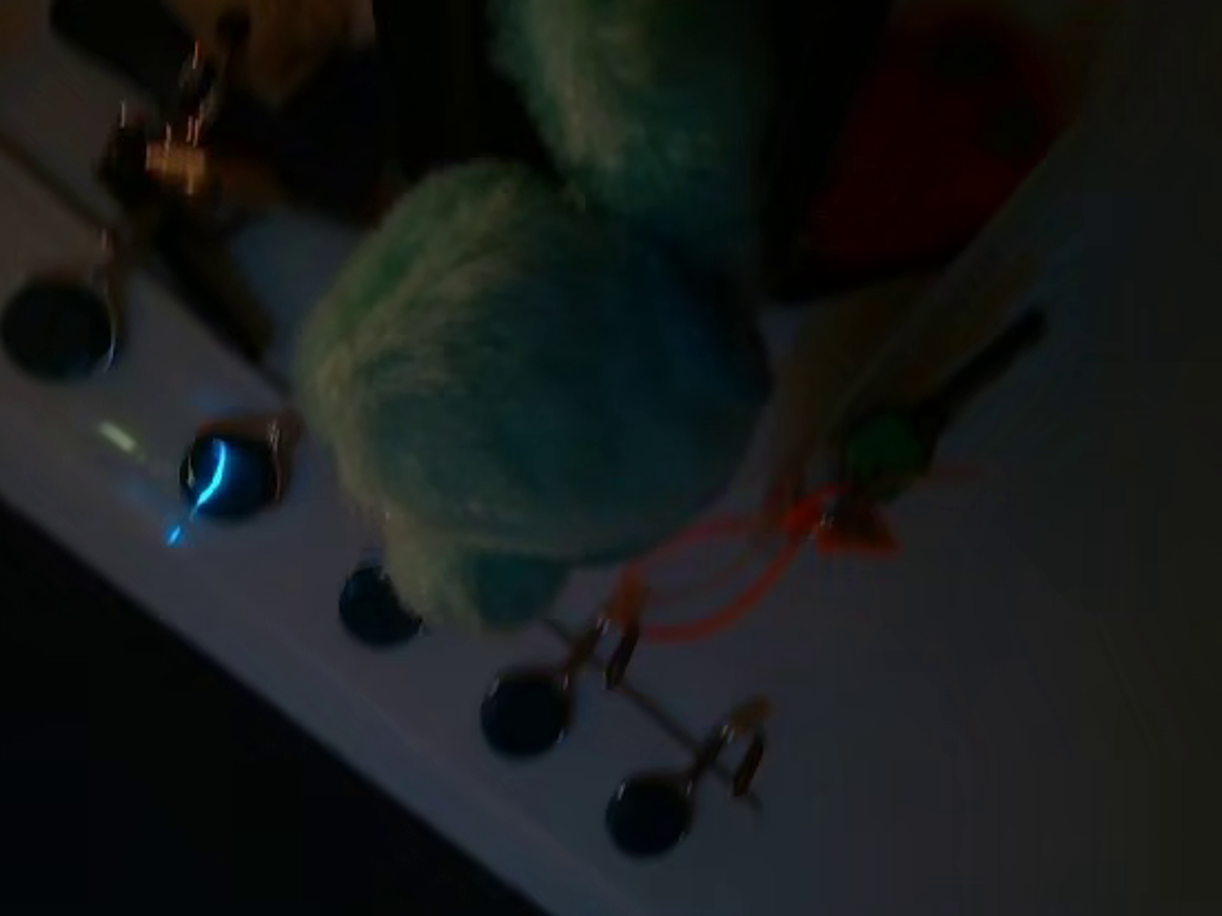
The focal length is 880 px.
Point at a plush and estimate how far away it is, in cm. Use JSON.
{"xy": [537, 384], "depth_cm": 6.3}
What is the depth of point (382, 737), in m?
0.22
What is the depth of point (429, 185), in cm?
7.0
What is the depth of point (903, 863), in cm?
23.7
